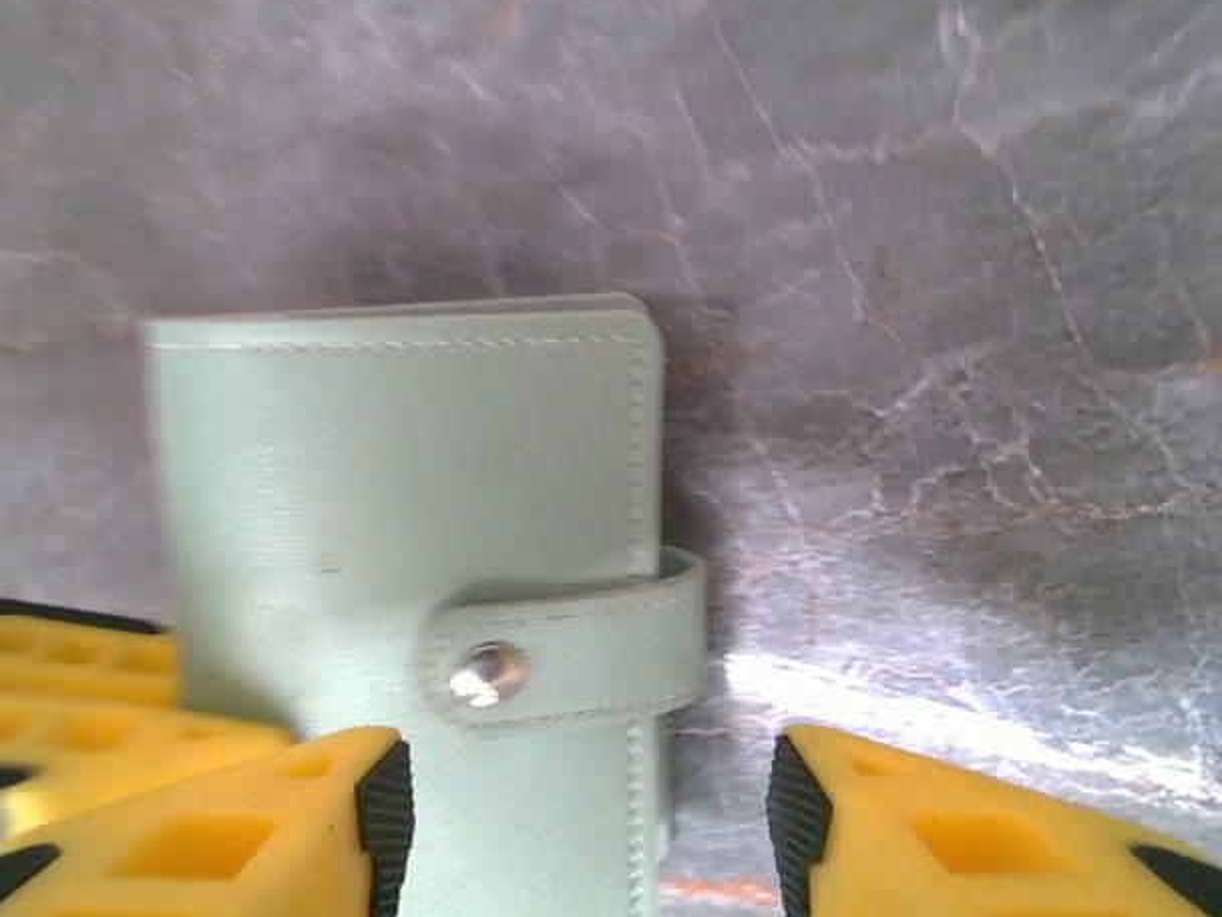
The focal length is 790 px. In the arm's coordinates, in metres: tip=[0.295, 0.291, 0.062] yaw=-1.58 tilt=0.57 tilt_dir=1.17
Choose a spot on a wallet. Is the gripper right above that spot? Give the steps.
Wallet: at (411, 491)
Where the gripper would land: (675, 671)
Offset right in the image ≈ -0.033 m
Offset up in the image ≈ 0.027 m
Image right, in the arm's axes = (cos(yaw), sin(yaw)) = (cos(-1.58), sin(-1.58)) = (-0.009, -1.000)
Image up, in the arm's axes = (-sin(yaw), cos(yaw)) = (1.000, -0.009)
Move = offset right × image right + offset up × image up = -0.033 × (-0.009, -1.000) + 0.027 × (1.000, -0.009) = (0.027, 0.033) m
New position = tip + move = (0.295, 0.291) + (0.027, 0.033) = (0.322, 0.324) m
Length of the move = √(0.027² + 0.033²) = 0.043 m
Lined up (within 0.02 m)? 0.043 ≥ 0.02, so no
